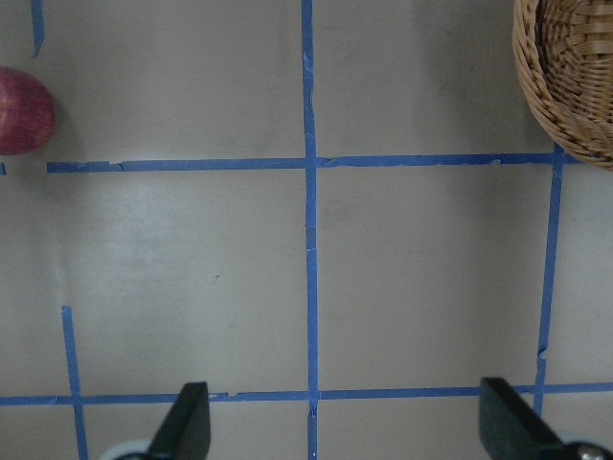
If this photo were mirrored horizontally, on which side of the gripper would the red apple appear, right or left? right
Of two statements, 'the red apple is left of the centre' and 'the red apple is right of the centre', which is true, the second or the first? the first
